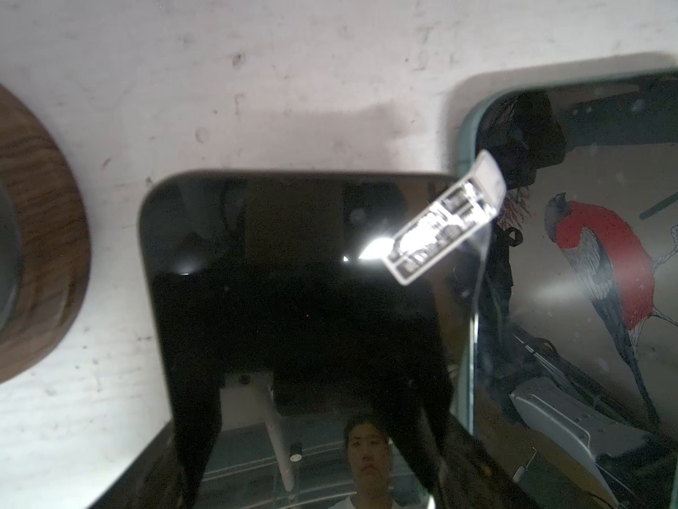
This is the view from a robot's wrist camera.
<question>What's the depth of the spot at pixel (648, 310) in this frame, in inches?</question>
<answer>3.8</answer>
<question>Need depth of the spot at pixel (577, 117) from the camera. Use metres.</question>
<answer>0.078</answer>
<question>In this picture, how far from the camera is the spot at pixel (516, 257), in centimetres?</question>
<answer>8.7</answer>
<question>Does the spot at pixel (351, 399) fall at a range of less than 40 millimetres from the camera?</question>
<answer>no</answer>
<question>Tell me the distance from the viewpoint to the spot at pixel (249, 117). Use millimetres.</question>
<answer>77</answer>
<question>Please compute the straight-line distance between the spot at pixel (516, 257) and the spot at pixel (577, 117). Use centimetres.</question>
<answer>3.6</answer>
